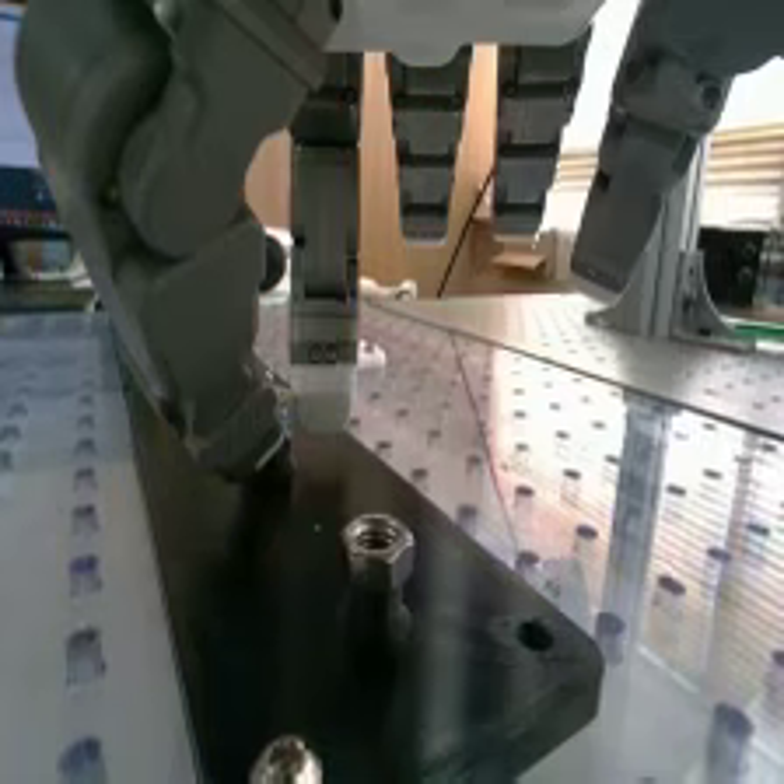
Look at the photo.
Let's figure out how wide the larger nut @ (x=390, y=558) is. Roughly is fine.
Approximately 11 mm.
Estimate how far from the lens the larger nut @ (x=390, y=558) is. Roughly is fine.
Approximately 84 mm.
